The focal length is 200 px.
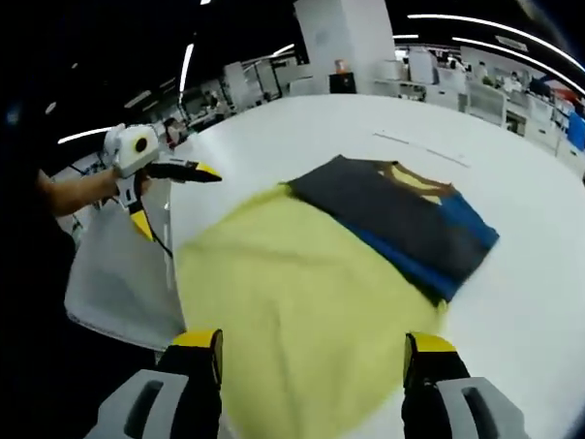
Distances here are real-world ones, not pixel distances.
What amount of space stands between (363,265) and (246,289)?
0.461 ft

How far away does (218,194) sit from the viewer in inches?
17.93

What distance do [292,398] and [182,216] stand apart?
1.420 ft

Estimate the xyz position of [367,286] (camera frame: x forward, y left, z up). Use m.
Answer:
(0.194, -0.077, -0.068)

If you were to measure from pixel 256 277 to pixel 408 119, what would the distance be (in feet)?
2.28

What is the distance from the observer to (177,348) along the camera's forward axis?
73mm

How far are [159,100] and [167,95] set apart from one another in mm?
251

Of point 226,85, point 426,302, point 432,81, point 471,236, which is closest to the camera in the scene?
point 426,302

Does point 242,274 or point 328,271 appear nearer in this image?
point 328,271

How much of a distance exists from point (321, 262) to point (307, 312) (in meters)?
0.06

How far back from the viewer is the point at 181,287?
26.8cm

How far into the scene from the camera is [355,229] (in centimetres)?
25.6

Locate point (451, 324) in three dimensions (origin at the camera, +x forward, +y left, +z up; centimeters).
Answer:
(13.1, -14.9, -9.6)

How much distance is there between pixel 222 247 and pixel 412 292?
0.27 metres

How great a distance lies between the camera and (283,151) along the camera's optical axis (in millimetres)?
543

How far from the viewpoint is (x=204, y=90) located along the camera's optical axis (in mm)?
4343

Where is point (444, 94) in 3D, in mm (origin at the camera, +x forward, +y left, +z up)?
(1417, -1528, 1382)

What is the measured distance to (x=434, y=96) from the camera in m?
1.53

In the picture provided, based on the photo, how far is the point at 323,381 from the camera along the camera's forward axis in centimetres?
13.3

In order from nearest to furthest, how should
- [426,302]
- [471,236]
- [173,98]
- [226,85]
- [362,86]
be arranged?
1. [426,302]
2. [471,236]
3. [362,86]
4. [173,98]
5. [226,85]

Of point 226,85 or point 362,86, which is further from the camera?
point 226,85

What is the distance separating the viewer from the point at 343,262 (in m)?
0.23

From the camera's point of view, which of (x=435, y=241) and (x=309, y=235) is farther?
(x=309, y=235)
